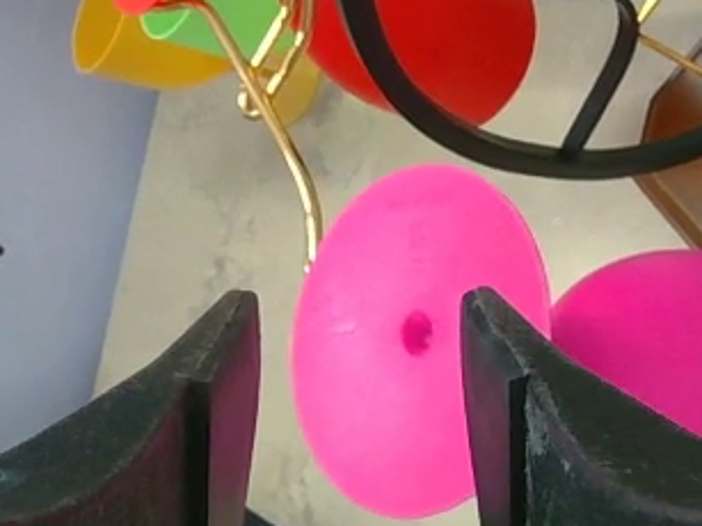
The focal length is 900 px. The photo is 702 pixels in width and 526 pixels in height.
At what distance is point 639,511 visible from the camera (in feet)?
0.185

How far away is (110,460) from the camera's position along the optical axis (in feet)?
0.262

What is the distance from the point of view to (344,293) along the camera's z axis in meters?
0.210

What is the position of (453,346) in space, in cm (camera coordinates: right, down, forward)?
(2.2, 1.7, 19.0)

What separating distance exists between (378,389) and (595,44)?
35.0 cm

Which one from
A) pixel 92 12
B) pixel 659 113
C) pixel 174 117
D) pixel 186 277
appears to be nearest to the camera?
pixel 659 113

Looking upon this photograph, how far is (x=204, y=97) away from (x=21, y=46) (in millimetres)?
189

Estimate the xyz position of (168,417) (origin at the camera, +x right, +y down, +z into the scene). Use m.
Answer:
(-0.018, 0.015, 0.092)

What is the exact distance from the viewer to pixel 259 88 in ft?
0.878

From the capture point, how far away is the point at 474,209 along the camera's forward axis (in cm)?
18.5

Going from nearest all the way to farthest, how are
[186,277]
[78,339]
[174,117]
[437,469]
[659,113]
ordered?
[437,469], [659,113], [186,277], [174,117], [78,339]

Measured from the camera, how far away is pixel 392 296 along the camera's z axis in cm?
20.1

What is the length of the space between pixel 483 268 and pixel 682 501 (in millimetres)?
117

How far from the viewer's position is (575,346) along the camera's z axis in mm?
232

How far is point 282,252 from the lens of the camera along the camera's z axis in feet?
2.255

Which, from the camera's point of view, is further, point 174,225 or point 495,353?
point 174,225

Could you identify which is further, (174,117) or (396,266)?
(174,117)

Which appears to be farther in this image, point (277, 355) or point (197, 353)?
point (277, 355)

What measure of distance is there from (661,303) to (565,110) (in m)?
0.279

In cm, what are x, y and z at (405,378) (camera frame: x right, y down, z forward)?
(1.2, 2.5, 19.5)

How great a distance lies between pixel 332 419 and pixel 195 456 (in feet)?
0.375

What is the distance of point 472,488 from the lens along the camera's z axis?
175mm

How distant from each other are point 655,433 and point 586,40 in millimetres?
444
